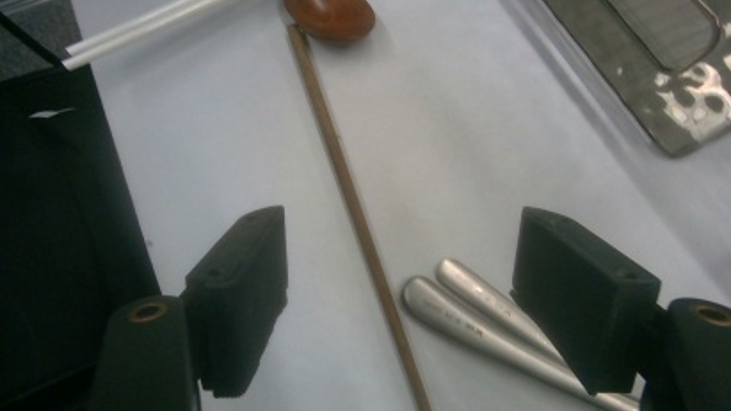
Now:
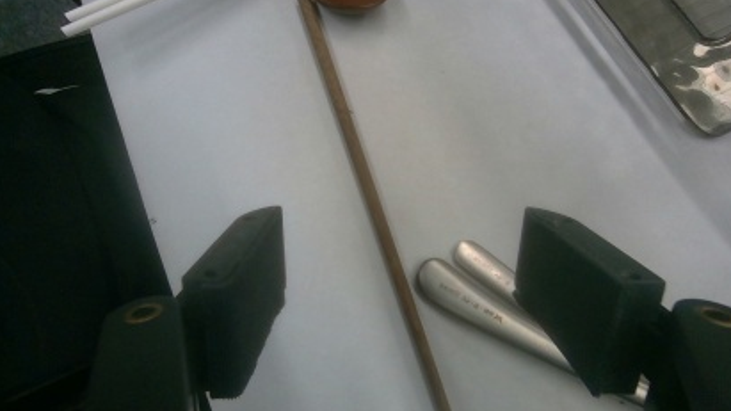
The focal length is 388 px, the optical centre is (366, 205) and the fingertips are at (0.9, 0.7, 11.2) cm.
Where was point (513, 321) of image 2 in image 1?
[493, 335]
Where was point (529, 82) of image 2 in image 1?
[506, 107]
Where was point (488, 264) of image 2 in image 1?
[469, 281]
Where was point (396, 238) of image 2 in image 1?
[382, 256]
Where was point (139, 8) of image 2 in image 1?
[138, 40]
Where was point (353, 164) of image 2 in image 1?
[340, 186]
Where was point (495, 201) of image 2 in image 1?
[476, 220]
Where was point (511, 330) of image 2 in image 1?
[491, 343]
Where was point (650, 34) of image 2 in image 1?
[616, 62]
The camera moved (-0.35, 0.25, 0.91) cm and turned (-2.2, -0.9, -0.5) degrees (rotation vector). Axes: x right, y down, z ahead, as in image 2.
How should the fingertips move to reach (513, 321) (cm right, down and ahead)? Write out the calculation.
Match in image 1: (493, 335)
Lens distortion: small
With the camera's turn undone = (493, 335) rotated by (2.2, 0.9, 0.5) degrees = (497, 320)
Shift in x = 497 - 513 = -16 px
Pixels from centre = 497 - 366 = 131 px
Depth = (focal length * move right - pixels from centre * move ahead) / shift = (388 * (-0.35) - 131 * 0.91) / (-16) = (-135.8 - 119.21) / (-16) = -255.01 / (-16) = 15.9 cm
Right of the camera = (x - centre x) * depth / focal length = (513 - 366) * 15.9 / 388 = 6.0 cm
Down from the camera = (y - centre y) * depth / focal length = (321 - 205) * 15.9 / 388 = 4.8 cm
From the fingertips = (right, down, depth) - fingertips = (6.0, 4.8, 15.9) - (0.9, 0.7, 11.2) = (5.1, 4.1, 4.7) cm
Between the fingers? no
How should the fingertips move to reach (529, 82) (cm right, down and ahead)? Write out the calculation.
Match in image 1: (506, 107)
Lens distortion: small
With the camera's turn undone = (506, 107) rotated by (2.2, 0.9, 0.5) degrees = (515, 92)
Shift in x = 515 - 529 = -14 px
Pixels from centre = 515 - 366 = 149 px
Depth = (focal length * move right - pixels from centre * move ahead) / shift = (388 * (-0.35) - 149 * 0.91) / (-14) = (-135.8 - 135.59) / (-14) = -271.39 / (-14) = 19.4 cm
Right of the camera = (x - centre x) * depth / focal length = (529 - 366) * 19.4 / 388 = 8.2 cm
Down from the camera = (y - centre y) * depth / focal length = (82 - 205) * 19.4 / 388 = -6.1 cm
From the fingertips = (right, down, depth) - fingertips = (8.2, -6.1, 19.4) - (0.9, 0.7, 11.2) = (7.3, -6.8, 8.2) cm
Between the fingers? no
